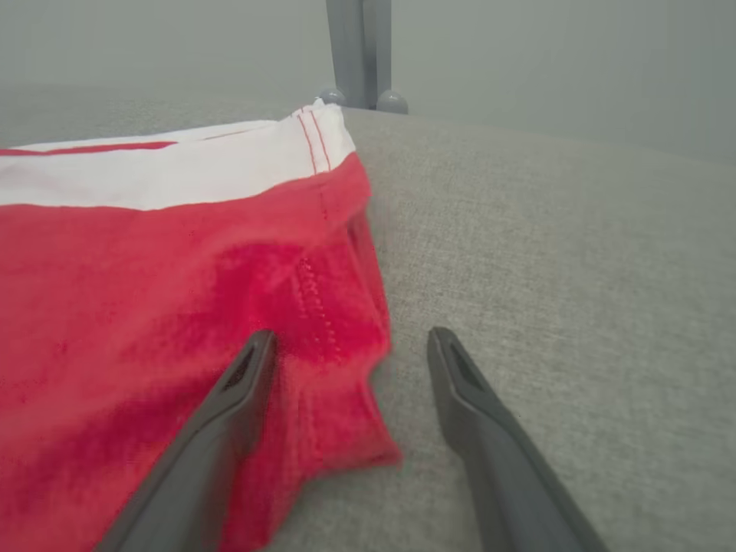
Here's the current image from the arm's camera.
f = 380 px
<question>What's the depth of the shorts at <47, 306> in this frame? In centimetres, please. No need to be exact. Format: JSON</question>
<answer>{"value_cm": 10}</answer>
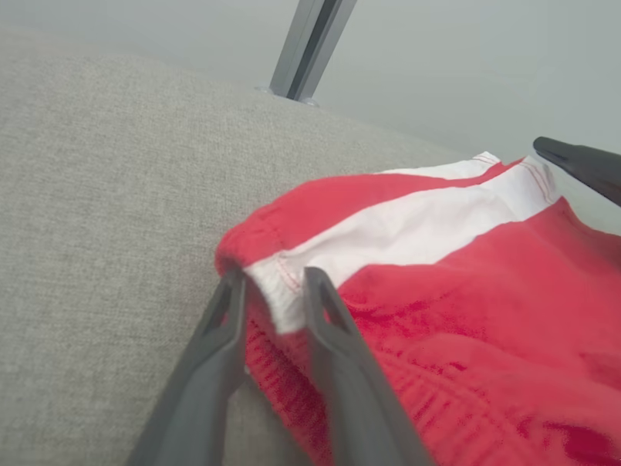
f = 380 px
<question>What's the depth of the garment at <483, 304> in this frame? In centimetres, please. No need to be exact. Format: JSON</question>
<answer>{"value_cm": 15}</answer>
